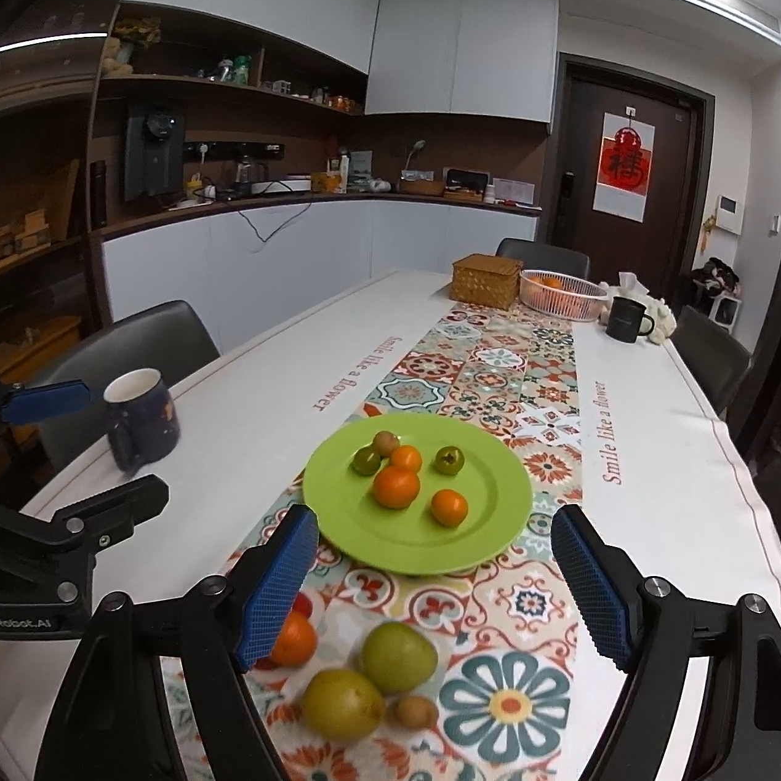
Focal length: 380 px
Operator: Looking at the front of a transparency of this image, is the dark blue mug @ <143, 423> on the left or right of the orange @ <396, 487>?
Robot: Left.
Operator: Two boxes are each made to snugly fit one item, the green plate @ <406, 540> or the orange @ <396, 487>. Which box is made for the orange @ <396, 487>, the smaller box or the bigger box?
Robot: The smaller box.
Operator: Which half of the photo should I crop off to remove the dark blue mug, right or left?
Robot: Left.
